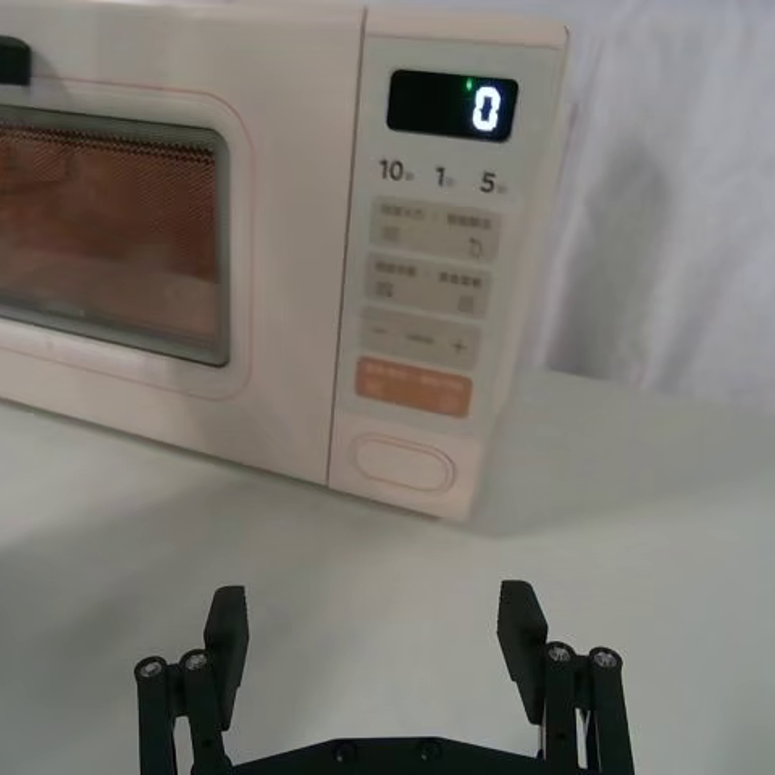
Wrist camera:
Need depth of the button from the camera.
A. 13.4 inches
B. 5.3 inches
C. 8.4 inches
=> A.
what length is the orange key
A. 2.3 inches
B. 4.1 inches
C. 1.3 inches
=> A.
Depth reading at the orange key?
A. 19.0 inches
B. 8.3 inches
C. 12.6 inches
D. 5.5 inches
=> C.
